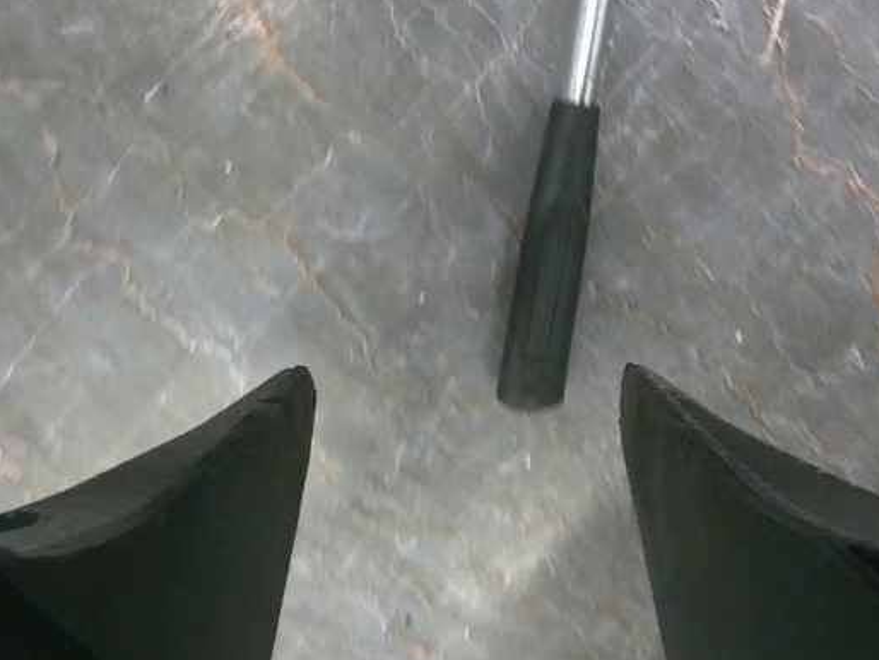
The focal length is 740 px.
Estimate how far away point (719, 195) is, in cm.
20.1
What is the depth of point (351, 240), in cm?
18.9
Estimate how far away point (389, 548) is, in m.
0.21
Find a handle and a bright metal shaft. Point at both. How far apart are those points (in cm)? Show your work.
Handle: at (558, 216), depth ≈ 18.2 cm
Bright metal shaft: at (573, 96), depth ≈ 18.5 cm
Gap in the image plane ≈ 3.1 cm
Depth gap = 18.5 - 18.2 = 0.3 cm
Distance = √(gap in the image plane² + depth gap²) = √(3.1² + 0.3²) = 3.1 cm
